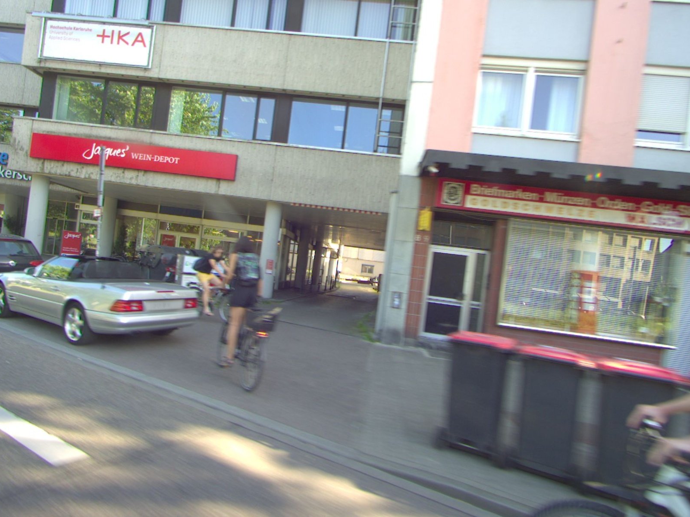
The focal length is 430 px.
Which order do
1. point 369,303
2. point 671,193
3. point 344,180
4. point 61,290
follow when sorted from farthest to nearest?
point 369,303
point 344,180
point 671,193
point 61,290

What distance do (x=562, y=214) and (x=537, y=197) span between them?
1.92 ft

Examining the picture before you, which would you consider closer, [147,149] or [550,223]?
[550,223]

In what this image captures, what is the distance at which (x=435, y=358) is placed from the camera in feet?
27.9

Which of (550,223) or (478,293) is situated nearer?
(550,223)

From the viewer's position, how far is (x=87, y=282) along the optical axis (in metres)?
6.37

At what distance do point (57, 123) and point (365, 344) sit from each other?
14733 millimetres

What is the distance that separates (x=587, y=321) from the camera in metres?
9.18

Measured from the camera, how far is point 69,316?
6.32m

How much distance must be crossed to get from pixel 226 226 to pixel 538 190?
1583cm

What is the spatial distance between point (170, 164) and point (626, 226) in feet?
45.7

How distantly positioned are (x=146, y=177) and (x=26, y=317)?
874 centimetres

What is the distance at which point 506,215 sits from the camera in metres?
9.15

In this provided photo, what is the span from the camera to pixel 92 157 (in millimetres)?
15404

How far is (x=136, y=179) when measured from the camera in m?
15.5

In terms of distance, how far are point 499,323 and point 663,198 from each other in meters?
3.95

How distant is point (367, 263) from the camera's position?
7082cm

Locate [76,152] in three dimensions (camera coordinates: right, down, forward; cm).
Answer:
(-1002, -380, 1542)

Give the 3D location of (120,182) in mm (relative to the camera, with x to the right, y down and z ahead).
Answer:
(-8395, -2748, 15509)

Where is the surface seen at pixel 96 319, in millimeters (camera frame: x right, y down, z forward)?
(-3630, 856, 5998)

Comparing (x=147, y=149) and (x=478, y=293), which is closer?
(x=478, y=293)

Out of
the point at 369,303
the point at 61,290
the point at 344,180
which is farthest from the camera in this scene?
the point at 369,303

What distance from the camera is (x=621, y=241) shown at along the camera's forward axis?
449 inches
